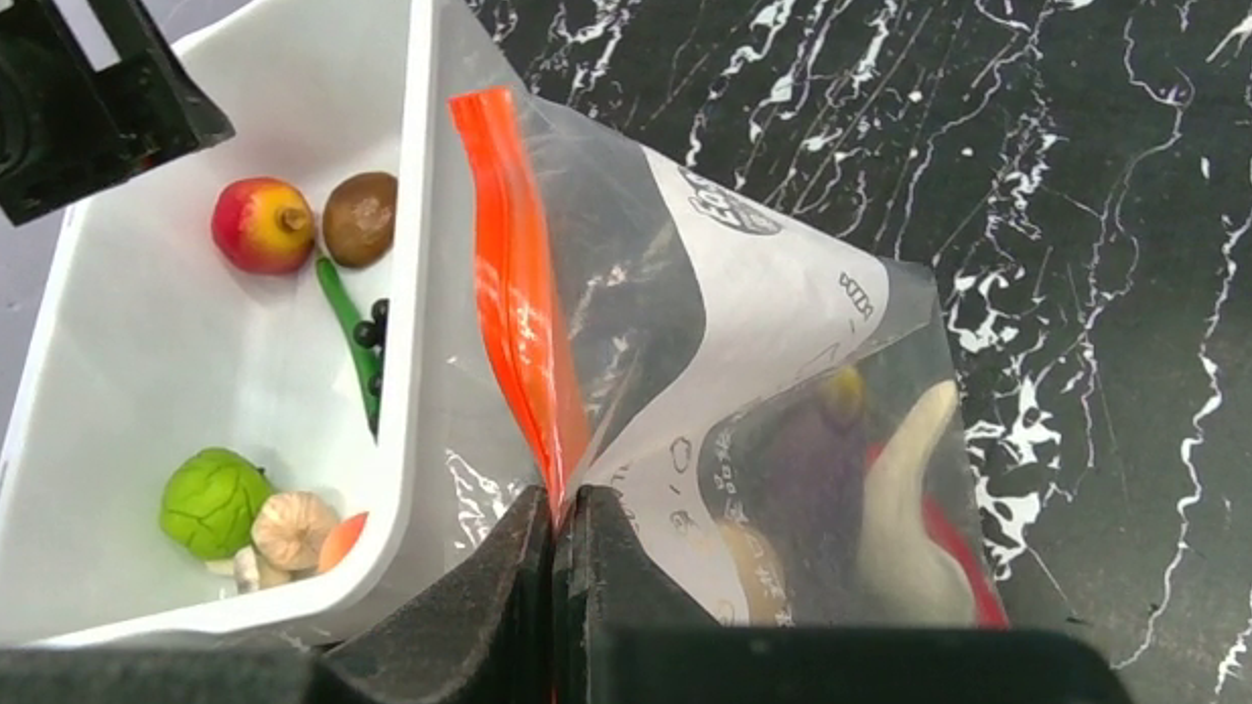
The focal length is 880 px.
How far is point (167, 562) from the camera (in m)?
0.558
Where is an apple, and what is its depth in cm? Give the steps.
Pixel: (262, 216)
Edges: (212, 226), (315, 226)
Apparent span = 315 - 212 = 103 px
Physical span ~ 7.3 cm
Distance from the camera = focal length * physical span / apparent span = 880 * 7.3 / 103 = 62.4 cm
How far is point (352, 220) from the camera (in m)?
0.621
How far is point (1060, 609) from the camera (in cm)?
34.4
